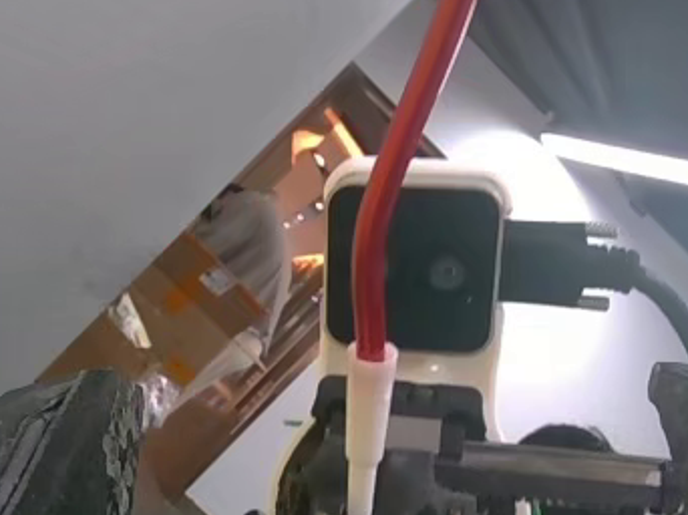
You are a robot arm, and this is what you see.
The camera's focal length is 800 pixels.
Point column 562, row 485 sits 160 mm from the camera.
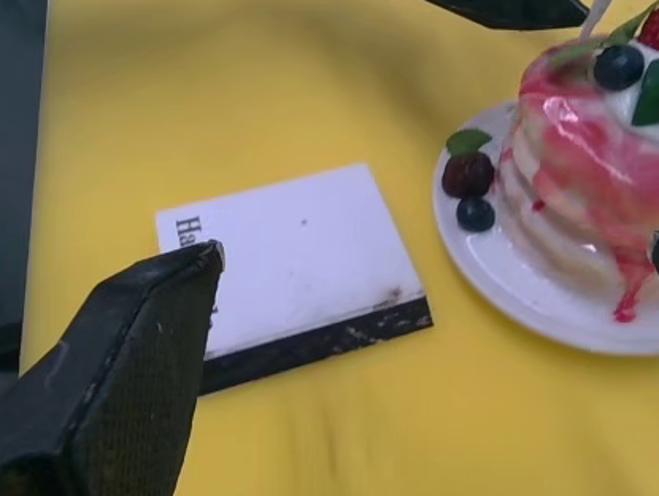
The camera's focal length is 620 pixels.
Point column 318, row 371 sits 207 mm from the camera.
